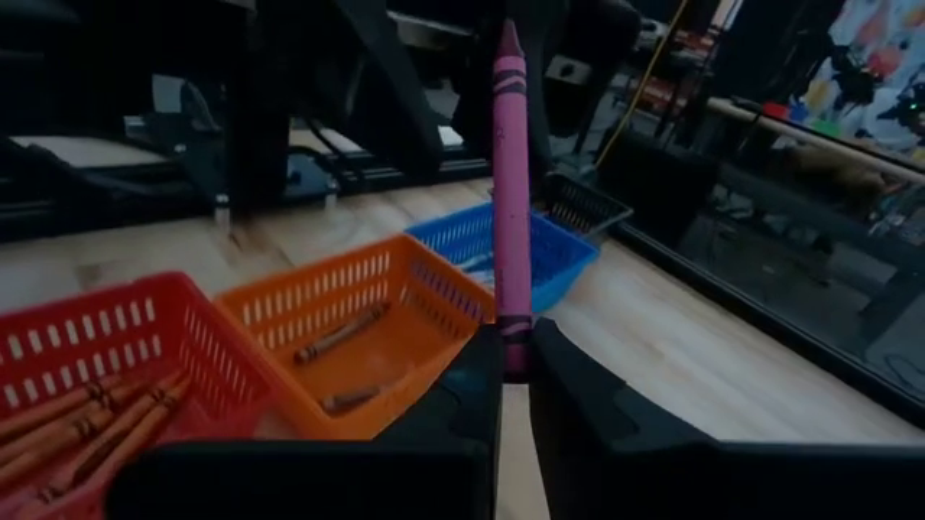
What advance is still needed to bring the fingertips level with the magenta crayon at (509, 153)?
1.4 cm.
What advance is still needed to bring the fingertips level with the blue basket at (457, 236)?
31.5 cm.
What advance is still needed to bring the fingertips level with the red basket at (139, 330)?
13.2 cm.
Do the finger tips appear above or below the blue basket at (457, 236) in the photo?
Below.
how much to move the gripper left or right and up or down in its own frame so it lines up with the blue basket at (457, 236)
Left: 2.1 cm and down: 7.4 cm.
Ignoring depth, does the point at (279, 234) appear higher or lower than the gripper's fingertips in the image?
Higher.
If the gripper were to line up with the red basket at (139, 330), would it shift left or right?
Left.
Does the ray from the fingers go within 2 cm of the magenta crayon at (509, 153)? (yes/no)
No.
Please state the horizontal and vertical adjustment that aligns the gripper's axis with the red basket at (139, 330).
Left: 19.4 cm and down: 7.1 cm.
